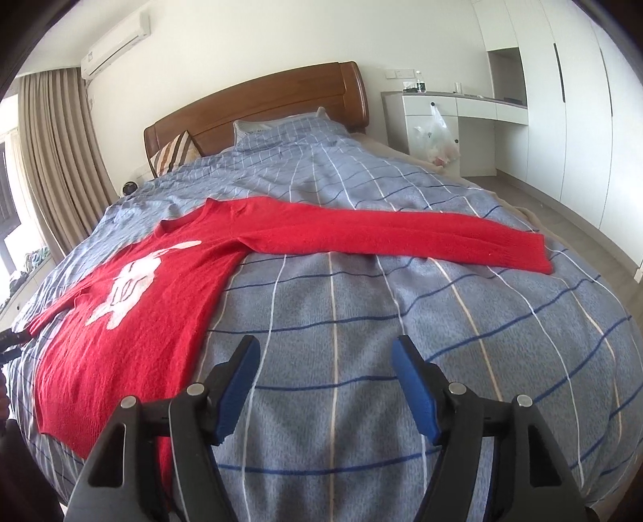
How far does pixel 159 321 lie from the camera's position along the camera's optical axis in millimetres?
197

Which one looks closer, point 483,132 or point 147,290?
point 147,290

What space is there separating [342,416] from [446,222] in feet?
0.67

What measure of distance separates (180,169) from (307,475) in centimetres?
158.2

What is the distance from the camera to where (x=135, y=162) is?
1.60 m

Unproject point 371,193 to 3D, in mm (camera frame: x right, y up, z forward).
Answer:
(68, 122, 347)

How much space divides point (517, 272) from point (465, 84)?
91.02 inches

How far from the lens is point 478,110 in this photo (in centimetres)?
120.9

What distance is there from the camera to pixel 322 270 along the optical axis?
0.23m

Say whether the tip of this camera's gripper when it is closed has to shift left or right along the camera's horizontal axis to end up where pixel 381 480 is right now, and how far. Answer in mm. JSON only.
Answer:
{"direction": "right", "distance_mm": 27}

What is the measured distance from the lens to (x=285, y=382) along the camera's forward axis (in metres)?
0.14

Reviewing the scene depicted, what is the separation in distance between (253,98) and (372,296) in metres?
1.85

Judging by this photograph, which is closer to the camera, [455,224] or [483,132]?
[455,224]

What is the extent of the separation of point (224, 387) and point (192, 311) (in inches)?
5.97

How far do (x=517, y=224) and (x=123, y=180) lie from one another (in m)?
2.79

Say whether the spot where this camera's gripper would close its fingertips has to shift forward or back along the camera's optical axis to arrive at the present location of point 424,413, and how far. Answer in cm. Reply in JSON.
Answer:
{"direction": "back", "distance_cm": 6.0}

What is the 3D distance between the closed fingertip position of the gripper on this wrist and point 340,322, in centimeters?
4.8

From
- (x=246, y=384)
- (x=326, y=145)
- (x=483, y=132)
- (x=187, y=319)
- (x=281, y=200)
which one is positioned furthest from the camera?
(x=483, y=132)

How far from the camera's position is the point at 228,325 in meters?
0.19

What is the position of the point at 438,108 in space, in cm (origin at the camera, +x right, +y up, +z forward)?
(73.3, 109.1, 121.5)

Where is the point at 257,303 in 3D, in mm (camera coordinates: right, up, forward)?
(-57, -24, 204)

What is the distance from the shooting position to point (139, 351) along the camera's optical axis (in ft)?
0.55

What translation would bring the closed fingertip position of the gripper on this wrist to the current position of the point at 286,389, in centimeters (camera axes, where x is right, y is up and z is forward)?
(-2.4, -3.2, 0.7)

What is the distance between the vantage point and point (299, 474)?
9.6 cm

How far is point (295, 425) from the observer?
11.6cm

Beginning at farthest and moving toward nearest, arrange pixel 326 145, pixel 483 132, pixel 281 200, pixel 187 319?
pixel 483 132, pixel 326 145, pixel 281 200, pixel 187 319

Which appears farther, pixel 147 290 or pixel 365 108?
pixel 365 108
